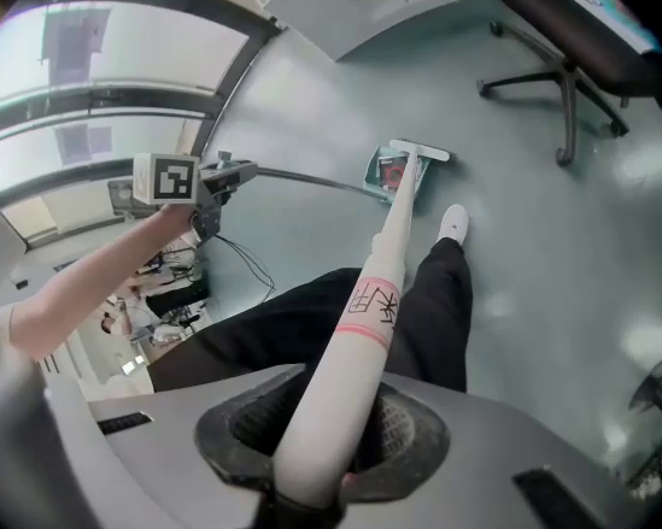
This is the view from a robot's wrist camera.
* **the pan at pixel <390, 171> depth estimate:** 75.2 cm
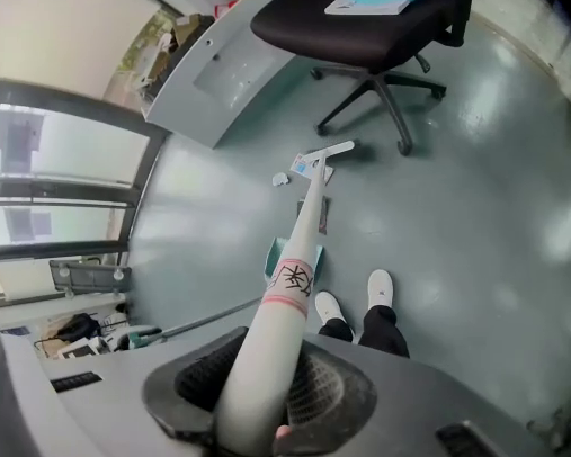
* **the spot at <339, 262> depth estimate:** 77.2 cm
